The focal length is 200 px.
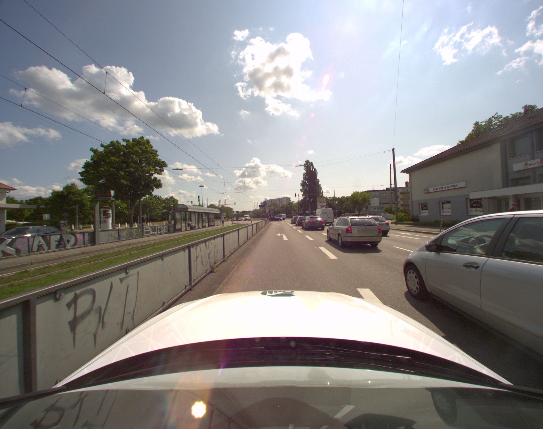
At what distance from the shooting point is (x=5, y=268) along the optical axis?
7.10 meters

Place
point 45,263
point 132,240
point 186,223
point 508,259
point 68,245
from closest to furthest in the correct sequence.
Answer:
point 508,259, point 45,263, point 68,245, point 132,240, point 186,223

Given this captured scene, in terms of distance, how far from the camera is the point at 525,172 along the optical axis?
13620 mm

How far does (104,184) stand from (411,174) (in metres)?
41.4

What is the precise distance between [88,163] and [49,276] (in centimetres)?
2483

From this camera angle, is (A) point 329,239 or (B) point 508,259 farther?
(A) point 329,239

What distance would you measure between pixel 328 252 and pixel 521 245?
6298mm

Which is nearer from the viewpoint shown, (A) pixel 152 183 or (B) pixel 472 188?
(B) pixel 472 188

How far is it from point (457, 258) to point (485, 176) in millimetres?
20585

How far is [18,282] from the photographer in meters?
5.63

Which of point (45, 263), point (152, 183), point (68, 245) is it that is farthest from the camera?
point (152, 183)

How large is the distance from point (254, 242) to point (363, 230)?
5.39 meters

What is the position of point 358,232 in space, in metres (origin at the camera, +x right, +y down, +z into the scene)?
(3.74, 0.77, 8.64)

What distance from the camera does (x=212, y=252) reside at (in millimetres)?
5509

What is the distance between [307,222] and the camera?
21.3 m

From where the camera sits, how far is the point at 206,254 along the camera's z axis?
5.09m

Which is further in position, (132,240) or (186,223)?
(186,223)

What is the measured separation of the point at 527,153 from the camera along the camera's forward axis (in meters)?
13.4

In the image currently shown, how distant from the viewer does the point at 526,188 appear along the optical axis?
11977 millimetres

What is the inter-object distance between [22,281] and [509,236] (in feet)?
33.0

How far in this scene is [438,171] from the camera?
2104 centimetres

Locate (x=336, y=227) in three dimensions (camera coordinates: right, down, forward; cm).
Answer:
(329, 66, 1033)

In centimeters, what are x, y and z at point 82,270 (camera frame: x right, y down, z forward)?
(-609, 179, 668)
